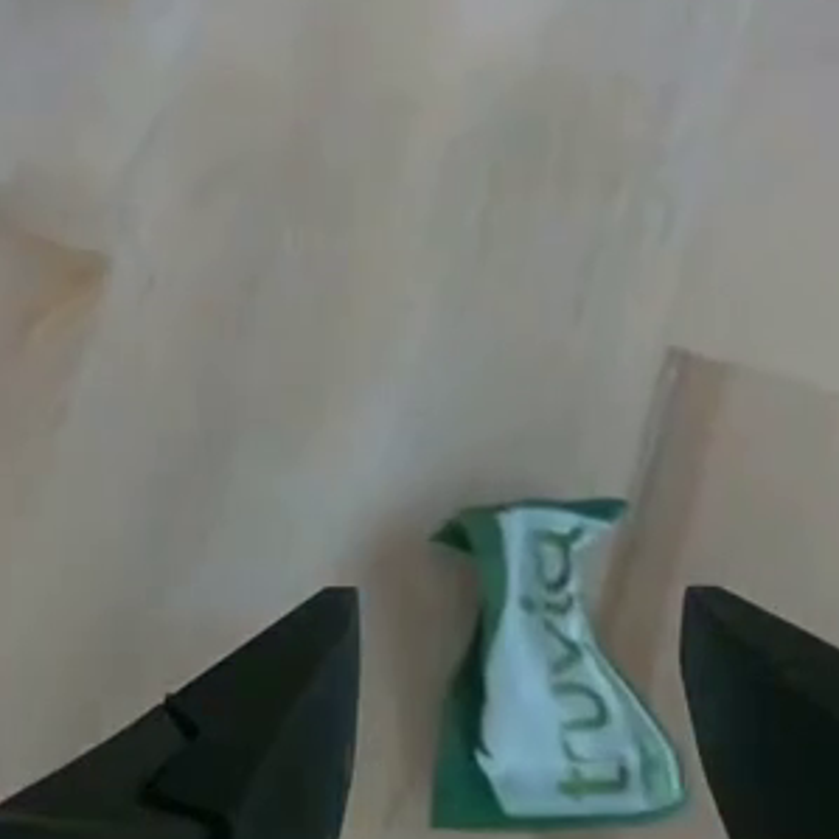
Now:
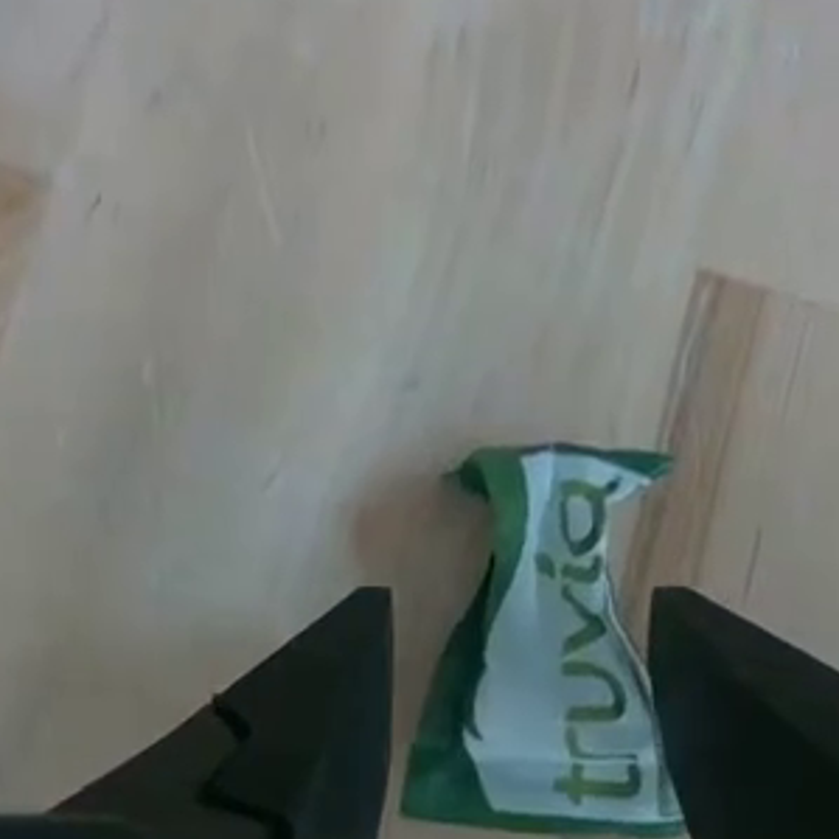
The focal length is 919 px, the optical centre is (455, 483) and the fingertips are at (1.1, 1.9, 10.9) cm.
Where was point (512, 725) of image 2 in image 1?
[515, 741]
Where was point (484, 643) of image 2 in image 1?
[483, 675]
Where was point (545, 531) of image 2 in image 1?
[524, 575]
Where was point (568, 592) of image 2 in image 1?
[550, 624]
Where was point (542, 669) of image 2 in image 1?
[535, 691]
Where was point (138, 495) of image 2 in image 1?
[183, 532]
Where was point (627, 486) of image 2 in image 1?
[590, 532]
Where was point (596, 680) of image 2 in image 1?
[581, 696]
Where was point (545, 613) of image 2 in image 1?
[532, 643]
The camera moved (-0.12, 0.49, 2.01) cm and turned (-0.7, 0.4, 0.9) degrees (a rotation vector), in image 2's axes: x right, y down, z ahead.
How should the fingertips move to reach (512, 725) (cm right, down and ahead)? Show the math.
Same point in image 1: (515, 741)
Lens distortion: small
Corrected for the turn = (515, 741) rotated by (0.7, -0.4, -0.9) degrees = (512, 728)
Parallax in y = 728 - 725 = 3 px, too small to triangulate
Depth: about 11.1 cm
Right of the camera = (x - centre x) * depth / focal length = (512 - 455) * 11.1 / 919 = 0.7 cm
Down from the camera = (y - centre y) * depth / focal length = (725 - 483) * 11.1 / 919 = 2.9 cm
From the fingertips = (right, down, depth) - fingertips = (0.7, 2.9, 11.1) - (1.1, 1.9, 10.9) = (-0.4, 1.0, 0.2) cm
Between the fingers? maybe
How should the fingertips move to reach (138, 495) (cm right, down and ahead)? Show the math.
Same point in image 1: (183, 532)
Lens distortion: small
Corrected for the turn = (183, 532) rotated by (0.7, -0.4, -0.9) degrees = (177, 525)
Parallax in x = 177 - 138 = 39 px
Pixels from centre = 177 - 455 = -278 px
Depth = (focal length * move right - pixels from centre * move ahead) / parallax = (919 * (-0.12) - (-278) * 2.01) / 39 = (-110.28 - (-558.78)) / 39 = 448.5 / 39 = 11.5 cm
Right of the camera = (x - centre x) * depth / focal length = (138 - 455) * 11.5 / 919 = -4.0 cm
Down from the camera = (y - centre y) * depth / focal length = (495 - 483) * 11.5 / 919 = 0.2 cm
From the fingertips = (right, down, depth) - fingertips = (-4.0, 0.2, 11.5) - (1.1, 1.9, 10.9) = (-5.1, -1.7, 0.6) cm
Between the fingers? no
